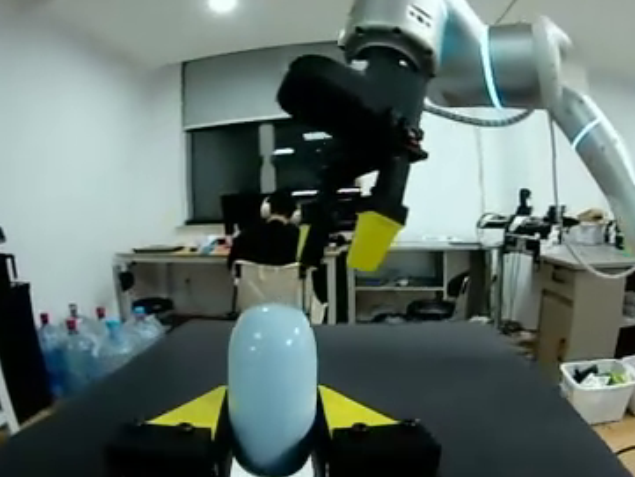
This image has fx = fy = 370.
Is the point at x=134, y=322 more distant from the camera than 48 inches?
Yes
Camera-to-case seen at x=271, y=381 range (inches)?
About 3.3 inches
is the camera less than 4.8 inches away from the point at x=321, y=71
No
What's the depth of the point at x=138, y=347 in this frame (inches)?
About 64.3 inches
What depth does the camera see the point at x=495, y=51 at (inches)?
About 12.5 inches
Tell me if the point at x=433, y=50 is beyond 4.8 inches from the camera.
Yes
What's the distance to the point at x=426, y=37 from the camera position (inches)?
About 10.9 inches
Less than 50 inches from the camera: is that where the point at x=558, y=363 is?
No
